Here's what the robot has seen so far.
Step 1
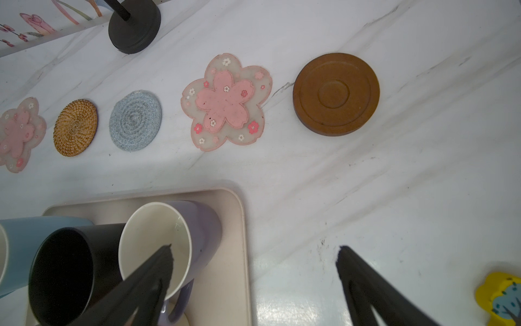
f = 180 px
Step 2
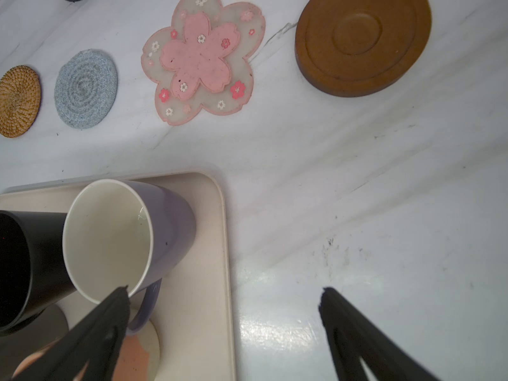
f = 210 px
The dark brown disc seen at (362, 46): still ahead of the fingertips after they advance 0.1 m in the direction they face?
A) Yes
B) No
A) Yes
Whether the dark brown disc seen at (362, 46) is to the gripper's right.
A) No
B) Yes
B) Yes
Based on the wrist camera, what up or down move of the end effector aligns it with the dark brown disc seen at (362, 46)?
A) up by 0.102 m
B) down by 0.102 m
A) up by 0.102 m
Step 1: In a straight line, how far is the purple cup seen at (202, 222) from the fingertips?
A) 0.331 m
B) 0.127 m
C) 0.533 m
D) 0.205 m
B) 0.127 m
